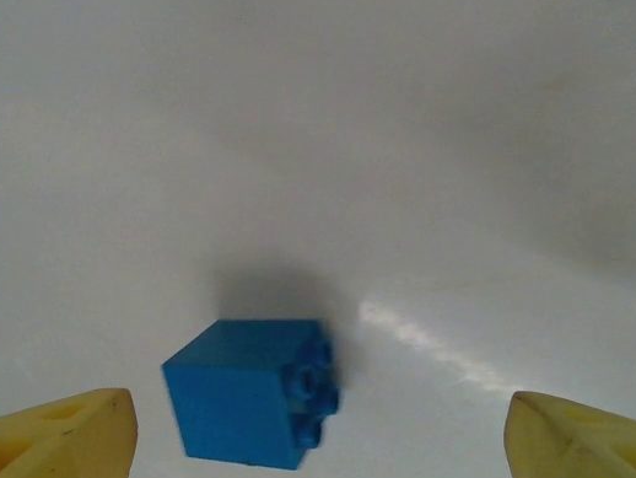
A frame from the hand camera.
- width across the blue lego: 51 millimeters
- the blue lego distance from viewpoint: 130 millimeters
